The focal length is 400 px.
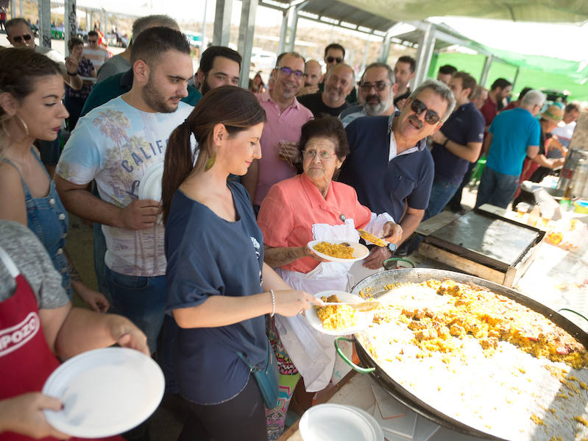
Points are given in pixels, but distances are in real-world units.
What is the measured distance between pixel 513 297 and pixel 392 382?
45.0 inches

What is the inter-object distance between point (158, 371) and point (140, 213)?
3.05 feet

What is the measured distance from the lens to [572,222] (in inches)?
132

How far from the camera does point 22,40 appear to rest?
492 cm

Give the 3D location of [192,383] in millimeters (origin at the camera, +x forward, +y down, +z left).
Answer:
(1470, 600, 372)

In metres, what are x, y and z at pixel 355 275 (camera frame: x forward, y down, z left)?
(2.43, 0.34, -0.38)

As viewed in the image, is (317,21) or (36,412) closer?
(36,412)

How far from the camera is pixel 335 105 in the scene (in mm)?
3928

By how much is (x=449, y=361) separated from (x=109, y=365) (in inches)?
49.7

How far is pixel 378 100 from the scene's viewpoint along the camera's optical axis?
11.7 feet

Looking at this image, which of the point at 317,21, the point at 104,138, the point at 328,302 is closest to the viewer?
the point at 328,302

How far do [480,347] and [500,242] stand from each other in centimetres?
129

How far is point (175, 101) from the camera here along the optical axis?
6.82 feet

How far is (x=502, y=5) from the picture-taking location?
3706 mm

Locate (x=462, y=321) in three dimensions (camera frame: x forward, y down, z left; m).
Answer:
(1.84, 0.47, -0.79)

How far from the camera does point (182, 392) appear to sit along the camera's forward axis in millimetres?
1515

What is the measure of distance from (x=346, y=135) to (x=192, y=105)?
3.31ft

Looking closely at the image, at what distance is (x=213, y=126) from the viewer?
1.43 metres

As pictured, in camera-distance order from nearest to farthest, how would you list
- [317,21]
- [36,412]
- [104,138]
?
[36,412]
[104,138]
[317,21]

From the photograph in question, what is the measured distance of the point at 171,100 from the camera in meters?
2.06

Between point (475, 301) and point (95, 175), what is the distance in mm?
1989

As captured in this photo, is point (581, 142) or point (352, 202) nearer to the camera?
point (352, 202)

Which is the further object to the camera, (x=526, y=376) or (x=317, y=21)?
(x=317, y=21)
